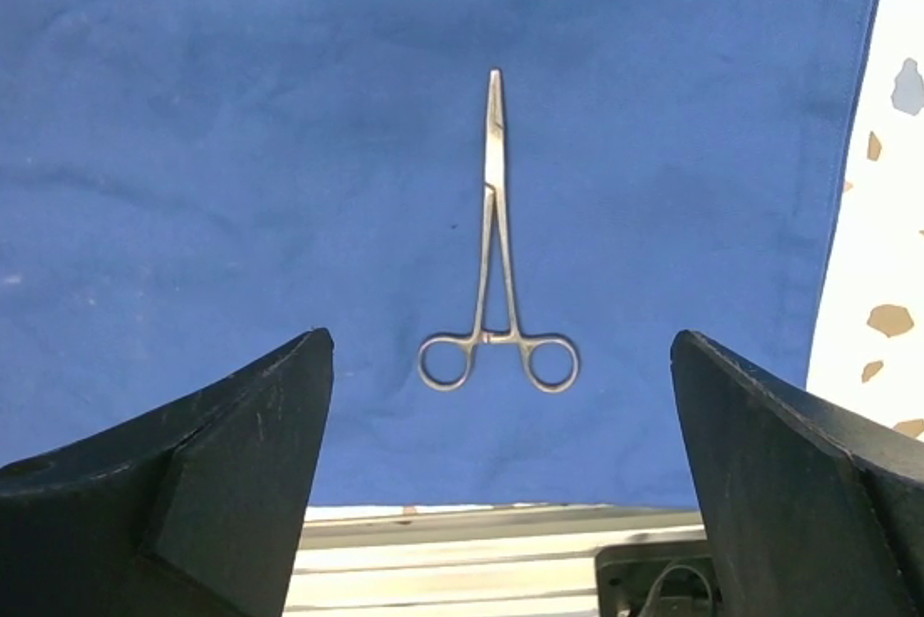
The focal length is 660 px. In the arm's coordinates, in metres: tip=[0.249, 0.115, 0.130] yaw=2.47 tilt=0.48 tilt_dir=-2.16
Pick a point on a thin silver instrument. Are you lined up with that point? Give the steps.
Thin silver instrument: at (496, 202)
Spot straight below the gripper: (517, 197)
Error right in the picture ≈ -0.008 m
Error up in the picture ≈ -0.003 m
Picture right, in the arm's axes = (cos(yaw), sin(yaw)) = (cos(2.47), sin(2.47)) = (-0.783, 0.622)
Picture up, in the arm's axes = (-sin(yaw), cos(yaw)) = (-0.622, -0.783)
Move = error right × picture right + error up × picture up = -0.008 × (-0.783, 0.622) + (-0.003) × (-0.622, -0.783) = (0.008, -0.003) m
Target = tip + move = (0.249, 0.115) + (0.008, -0.003) = (0.257, 0.112) m
Distance to move = √(0.008² + (-0.003)²) = 0.009 m
Lined up (within 0.02 m)? 0.009 < 0.02, so yes
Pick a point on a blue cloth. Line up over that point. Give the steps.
Blue cloth: at (227, 56)
Spot straight below the gripper: (517, 197)
Error right in the picture ≈ -0.103 m
Error up in the picture ≈ 0.054 m
Picture right, in the arm's axes = (cos(yaw), sin(yaw)) = (cos(2.47), sin(2.47)) = (-0.783, 0.622)
Picture up, in the arm's axes = (-sin(yaw), cos(yaw)) = (-0.622, -0.783)
Move = error right × picture right + error up × picture up = -0.103 × (-0.783, 0.622) + 0.054 × (-0.622, -0.783) = (0.047, -0.106) m
Target = tip + move = (0.249, 0.115) + (0.047, -0.106) = (0.296, 0.009) m
Distance to move = √(0.047² + (-0.106)²) = 0.116 m
Lined up before moving (within 0.02 m)? 0.116 ≥ 0.02, so no
